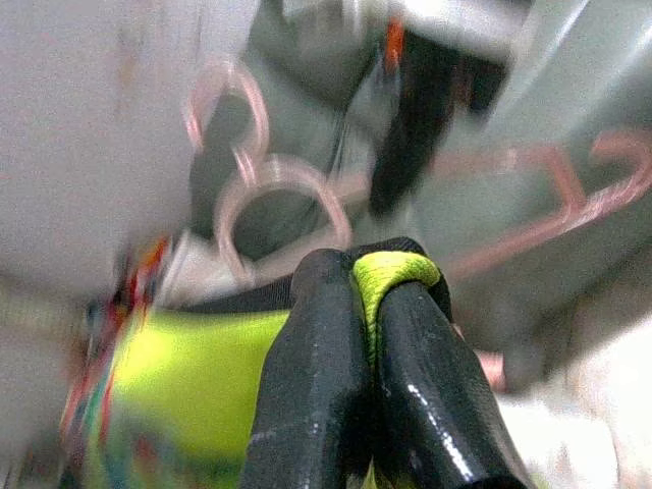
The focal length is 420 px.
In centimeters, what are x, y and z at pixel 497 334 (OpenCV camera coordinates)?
(36.9, 19.9, 90.3)

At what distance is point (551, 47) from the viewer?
76.3 centimetres

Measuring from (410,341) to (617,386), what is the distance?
984 millimetres

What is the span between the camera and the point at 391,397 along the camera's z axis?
6.0 centimetres

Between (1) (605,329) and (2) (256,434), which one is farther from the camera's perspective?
(1) (605,329)

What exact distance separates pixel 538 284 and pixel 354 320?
872 mm

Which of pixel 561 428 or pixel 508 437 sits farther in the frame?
pixel 561 428

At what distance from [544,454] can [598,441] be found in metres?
0.152

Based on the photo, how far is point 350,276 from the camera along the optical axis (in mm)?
79

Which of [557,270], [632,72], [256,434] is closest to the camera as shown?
[256,434]

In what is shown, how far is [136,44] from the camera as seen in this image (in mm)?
1006

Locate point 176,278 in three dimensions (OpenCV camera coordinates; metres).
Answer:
(-0.439, 0.101, 1.192)

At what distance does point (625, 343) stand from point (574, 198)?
37.9 centimetres

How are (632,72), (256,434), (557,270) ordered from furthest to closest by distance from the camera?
(557,270), (632,72), (256,434)

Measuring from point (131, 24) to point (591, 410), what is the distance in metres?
1.325

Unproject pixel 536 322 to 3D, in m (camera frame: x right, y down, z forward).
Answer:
(0.470, 0.178, 0.932)

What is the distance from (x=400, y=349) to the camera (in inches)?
2.43

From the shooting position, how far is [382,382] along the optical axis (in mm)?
62

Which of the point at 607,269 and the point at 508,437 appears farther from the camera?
the point at 607,269

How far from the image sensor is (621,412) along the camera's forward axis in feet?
2.627

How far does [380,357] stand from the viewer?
0.213 ft

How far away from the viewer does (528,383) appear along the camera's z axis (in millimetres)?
968
